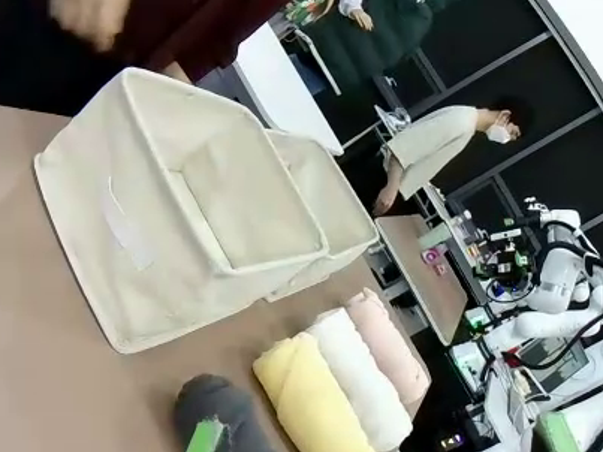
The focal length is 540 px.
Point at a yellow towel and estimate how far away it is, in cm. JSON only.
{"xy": [313, 410], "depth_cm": 60.1}
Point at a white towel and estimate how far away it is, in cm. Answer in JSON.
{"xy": [373, 398], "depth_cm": 73.8}
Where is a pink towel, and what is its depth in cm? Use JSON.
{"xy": [380, 333], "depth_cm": 93.7}
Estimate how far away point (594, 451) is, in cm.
101.5
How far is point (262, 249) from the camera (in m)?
0.69
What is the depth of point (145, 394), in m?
0.45
